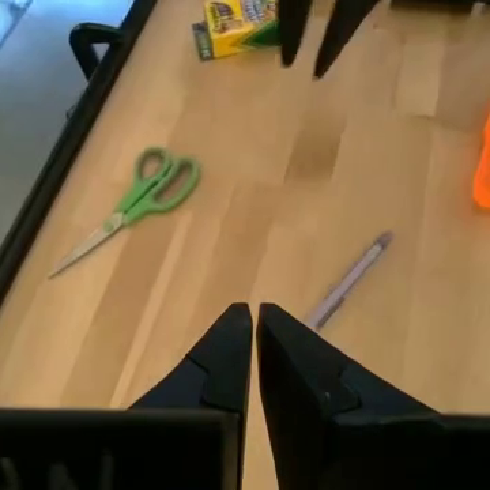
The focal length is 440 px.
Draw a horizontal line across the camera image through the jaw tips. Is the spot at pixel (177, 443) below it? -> yes
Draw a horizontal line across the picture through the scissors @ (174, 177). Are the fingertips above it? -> no
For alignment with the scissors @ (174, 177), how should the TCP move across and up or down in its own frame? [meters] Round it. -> left by 0.05 meters / down by 0.04 meters
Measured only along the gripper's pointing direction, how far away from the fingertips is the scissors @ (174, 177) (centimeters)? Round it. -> 39 centimeters
